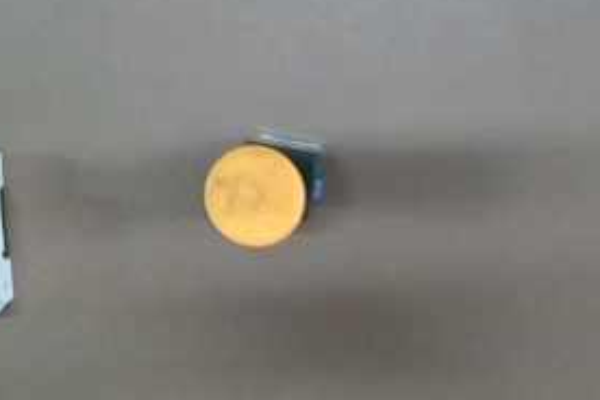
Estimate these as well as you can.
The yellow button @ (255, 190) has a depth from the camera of 13 inches.
